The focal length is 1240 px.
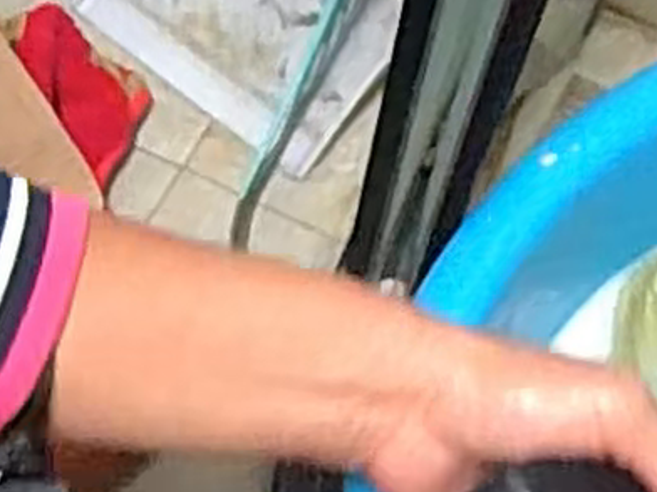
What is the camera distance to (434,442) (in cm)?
38.9

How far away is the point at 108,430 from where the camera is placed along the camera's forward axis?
1.208 ft

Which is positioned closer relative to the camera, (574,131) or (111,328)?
(111,328)

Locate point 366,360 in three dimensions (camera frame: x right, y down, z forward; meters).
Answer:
(0.011, 0.035, 0.383)

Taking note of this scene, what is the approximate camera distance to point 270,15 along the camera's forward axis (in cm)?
105.1

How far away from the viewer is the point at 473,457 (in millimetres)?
387

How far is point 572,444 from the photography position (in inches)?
14.87

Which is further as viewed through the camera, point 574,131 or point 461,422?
point 574,131

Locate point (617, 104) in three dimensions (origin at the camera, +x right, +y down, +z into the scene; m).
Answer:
(0.127, -0.063, 0.554)

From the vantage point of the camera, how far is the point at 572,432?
377mm

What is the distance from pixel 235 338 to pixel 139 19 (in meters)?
0.699

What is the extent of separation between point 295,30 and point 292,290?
2.285ft

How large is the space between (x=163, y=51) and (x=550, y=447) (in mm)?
707

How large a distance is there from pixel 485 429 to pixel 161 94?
668 millimetres

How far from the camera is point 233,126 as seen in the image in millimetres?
995

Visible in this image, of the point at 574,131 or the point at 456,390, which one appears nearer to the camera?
the point at 456,390

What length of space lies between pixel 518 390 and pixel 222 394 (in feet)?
0.294

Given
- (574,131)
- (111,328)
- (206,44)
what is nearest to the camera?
(111,328)

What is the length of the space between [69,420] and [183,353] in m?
0.039

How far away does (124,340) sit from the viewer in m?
0.362

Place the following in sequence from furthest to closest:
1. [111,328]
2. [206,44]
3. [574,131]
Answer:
1. [206,44]
2. [574,131]
3. [111,328]

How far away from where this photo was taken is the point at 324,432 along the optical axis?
38.8 cm

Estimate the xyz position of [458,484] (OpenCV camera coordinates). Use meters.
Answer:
(0.040, 0.075, 0.394)
